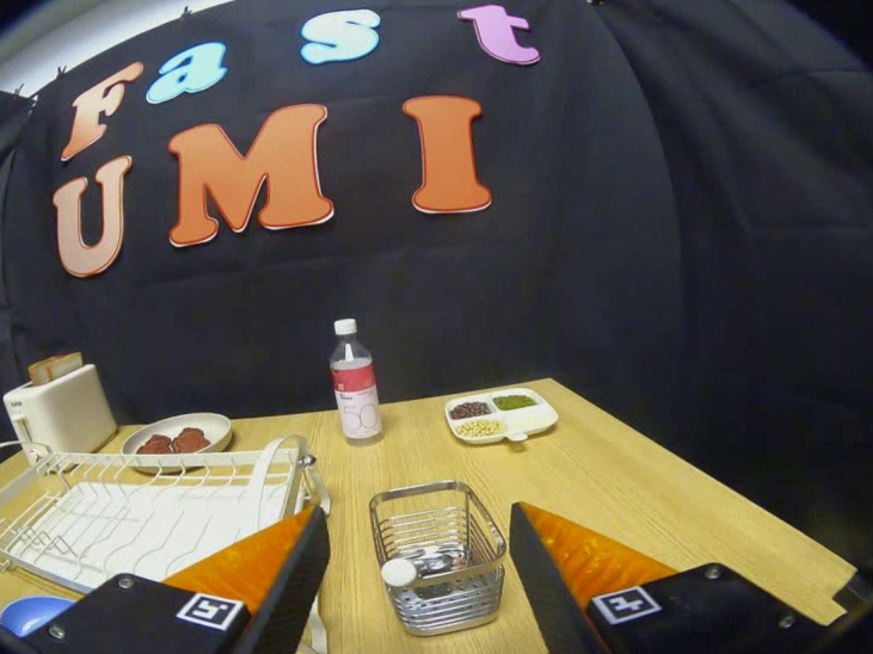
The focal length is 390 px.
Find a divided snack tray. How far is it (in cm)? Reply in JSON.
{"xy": [523, 421], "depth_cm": 49.9}
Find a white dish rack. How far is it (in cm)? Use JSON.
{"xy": [151, 513], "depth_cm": 34.4}
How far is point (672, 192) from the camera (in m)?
0.632
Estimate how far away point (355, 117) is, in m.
0.635
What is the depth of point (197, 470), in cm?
45.7
